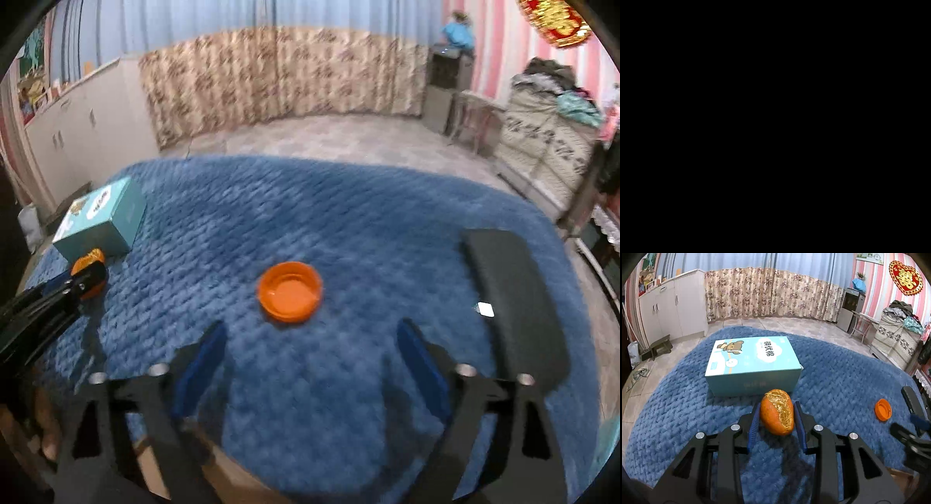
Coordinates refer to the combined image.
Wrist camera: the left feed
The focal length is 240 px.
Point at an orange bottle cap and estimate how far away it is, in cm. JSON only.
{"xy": [291, 297], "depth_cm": 16.4}
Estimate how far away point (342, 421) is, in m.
0.110
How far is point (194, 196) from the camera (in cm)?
23.9
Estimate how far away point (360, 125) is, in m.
1.939
